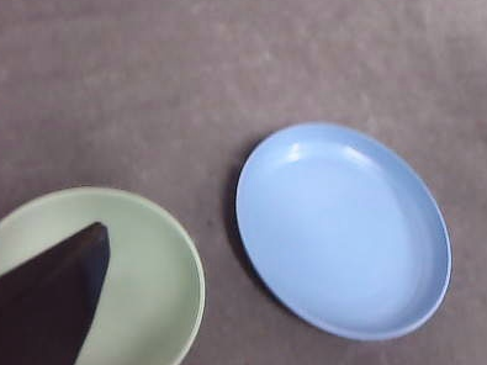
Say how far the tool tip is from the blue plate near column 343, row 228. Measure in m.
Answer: Right now, the blue plate is 0.374 metres from the gripper tips.
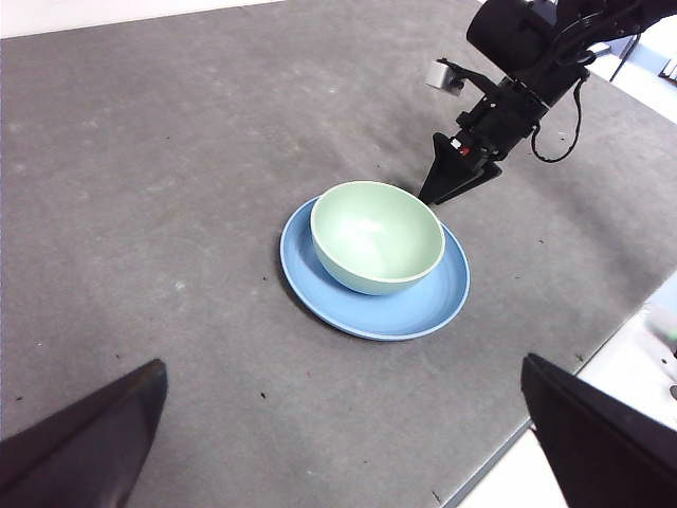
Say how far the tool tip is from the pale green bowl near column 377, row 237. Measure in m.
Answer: Right now, the pale green bowl is 0.409 metres from the gripper tips.
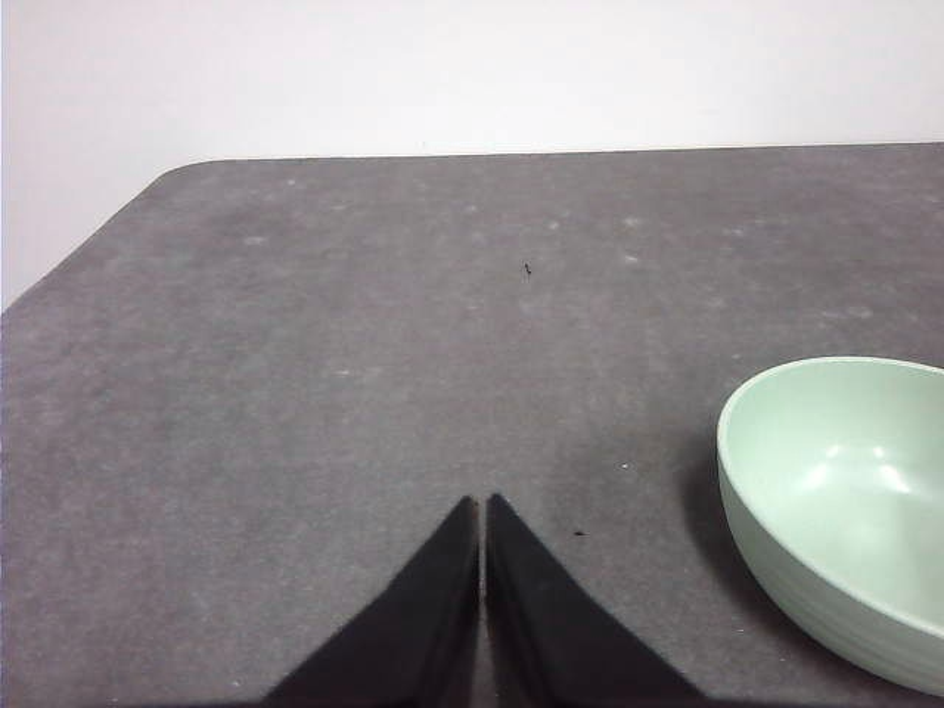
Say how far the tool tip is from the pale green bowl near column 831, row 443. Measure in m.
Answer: Right now, the pale green bowl is 0.219 metres from the gripper tips.
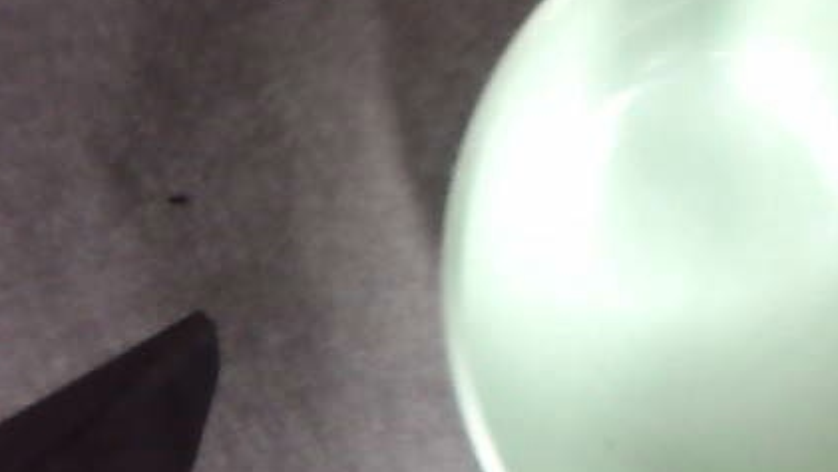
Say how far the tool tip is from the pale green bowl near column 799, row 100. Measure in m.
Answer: Right now, the pale green bowl is 0.115 metres from the gripper tips.
